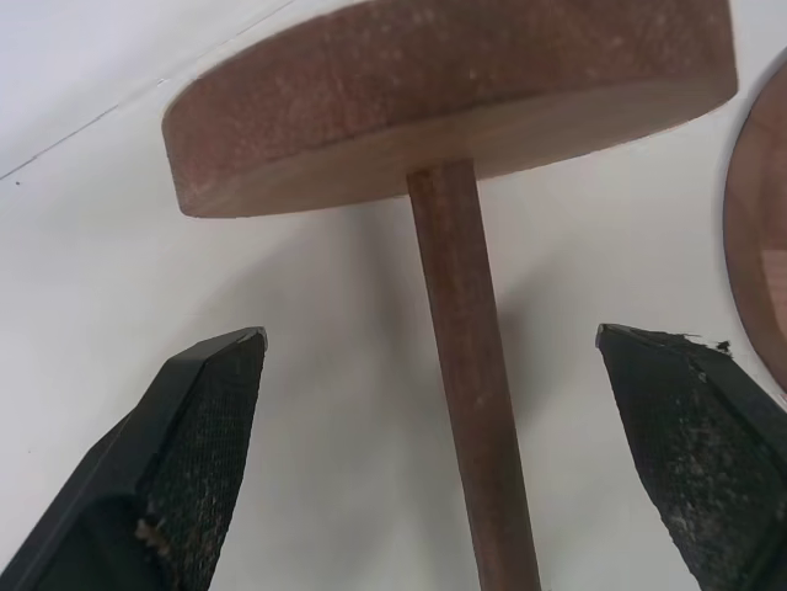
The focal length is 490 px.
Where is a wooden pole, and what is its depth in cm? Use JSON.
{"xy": [444, 191], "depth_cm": 8.9}
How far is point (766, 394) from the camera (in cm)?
6.5
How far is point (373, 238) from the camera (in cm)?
13.9
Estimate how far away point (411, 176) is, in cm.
9.2
